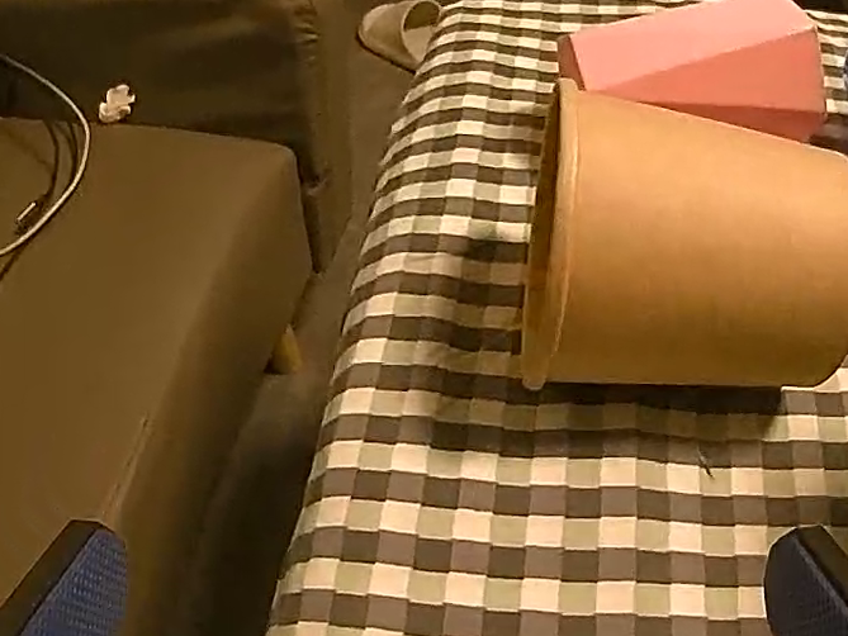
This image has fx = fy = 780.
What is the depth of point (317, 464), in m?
0.23
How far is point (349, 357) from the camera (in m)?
0.25
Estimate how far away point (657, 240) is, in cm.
18.1
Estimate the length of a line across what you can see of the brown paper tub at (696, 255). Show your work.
Actual size ≈ 7.1 cm
Edges: (687, 384), (715, 122)
Apparent size = √((715 - 687)² + (384 - 122)²) = 263 px
